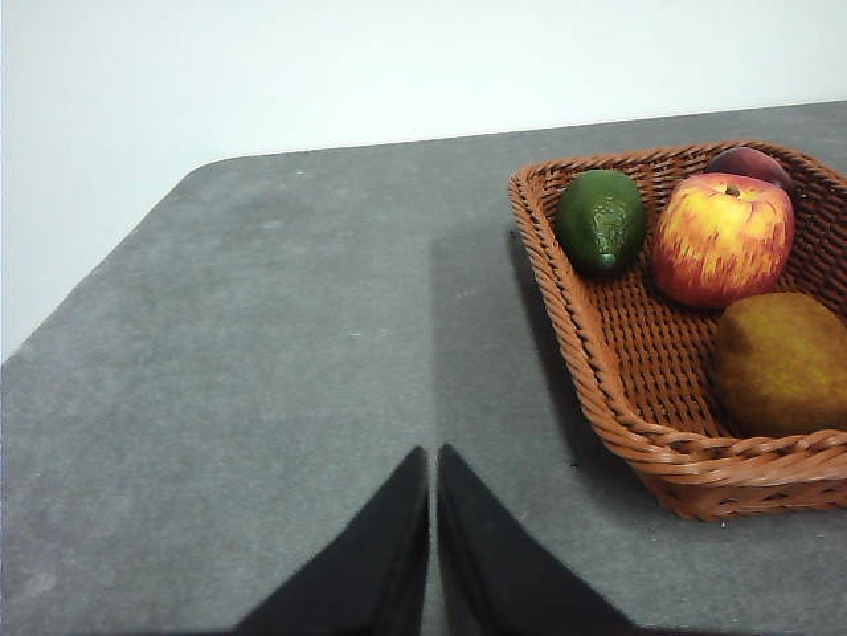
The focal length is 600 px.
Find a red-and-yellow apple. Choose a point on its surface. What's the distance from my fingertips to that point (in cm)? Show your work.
Where the fingertips would meet: at (438, 463), depth ~ 12.3 cm
Red-and-yellow apple: at (724, 231), depth ~ 30.3 cm
Forward = object depth - fingertip depth = 30.3 - 12.3 = 18.0 cm
Right of the fingertips ~ 14.5 cm
Down from the fingertips ~ -7.4 cm
Straight-line distance = sqrt(forward**2 + right**2 + down**2) = sqrt(18.0**2 + 14.5**2 + (-7.4)**2) = 24.3 cm
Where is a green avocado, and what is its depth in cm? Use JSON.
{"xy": [601, 219], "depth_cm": 35.6}
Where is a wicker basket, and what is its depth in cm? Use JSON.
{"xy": [637, 350], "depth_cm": 31.9}
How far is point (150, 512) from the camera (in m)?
0.27
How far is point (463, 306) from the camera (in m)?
0.39
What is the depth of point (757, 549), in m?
0.23
